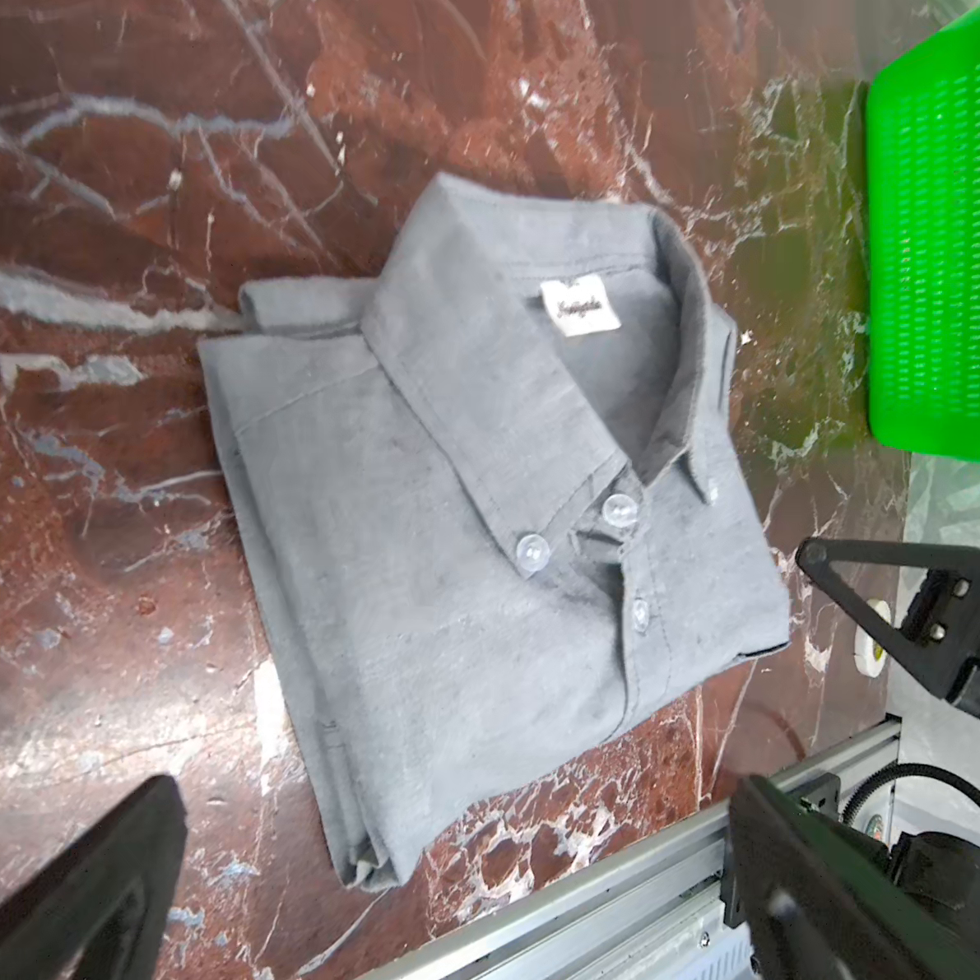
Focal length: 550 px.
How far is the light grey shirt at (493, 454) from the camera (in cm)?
18.6
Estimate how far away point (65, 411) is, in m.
0.16
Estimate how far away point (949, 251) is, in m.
0.44
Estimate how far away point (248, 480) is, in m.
0.17
